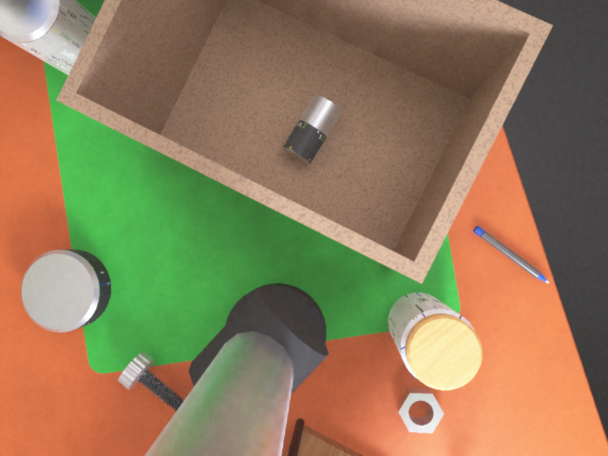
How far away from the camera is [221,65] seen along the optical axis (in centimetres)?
53.5

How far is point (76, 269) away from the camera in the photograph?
51.1cm

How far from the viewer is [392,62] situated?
0.518 meters

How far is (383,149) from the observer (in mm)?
520

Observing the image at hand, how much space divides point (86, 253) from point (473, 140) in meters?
0.404

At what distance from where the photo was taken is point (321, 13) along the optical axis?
0.486m

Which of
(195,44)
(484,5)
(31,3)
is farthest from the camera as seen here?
(195,44)

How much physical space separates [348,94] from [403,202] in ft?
0.416

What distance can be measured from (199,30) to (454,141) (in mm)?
278

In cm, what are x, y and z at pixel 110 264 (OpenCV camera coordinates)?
(-21.0, 4.0, 54.5)

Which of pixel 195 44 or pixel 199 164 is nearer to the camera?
pixel 199 164

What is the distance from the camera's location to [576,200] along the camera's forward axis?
1.191 meters

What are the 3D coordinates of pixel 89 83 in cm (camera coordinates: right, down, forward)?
(-16.4, -11.1, 38.3)

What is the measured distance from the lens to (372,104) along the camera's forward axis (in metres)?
0.522

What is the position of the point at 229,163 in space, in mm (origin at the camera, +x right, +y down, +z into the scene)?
(-79, -68, 533)

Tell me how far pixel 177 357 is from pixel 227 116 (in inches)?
10.37

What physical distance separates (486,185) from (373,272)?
146 mm

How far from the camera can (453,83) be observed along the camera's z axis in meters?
0.494

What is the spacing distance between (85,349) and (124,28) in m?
0.341

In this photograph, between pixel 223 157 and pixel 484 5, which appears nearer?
pixel 484 5

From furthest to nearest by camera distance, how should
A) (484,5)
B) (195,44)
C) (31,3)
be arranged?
(195,44)
(31,3)
(484,5)

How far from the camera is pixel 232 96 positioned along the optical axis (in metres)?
0.534

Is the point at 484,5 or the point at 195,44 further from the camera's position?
the point at 195,44
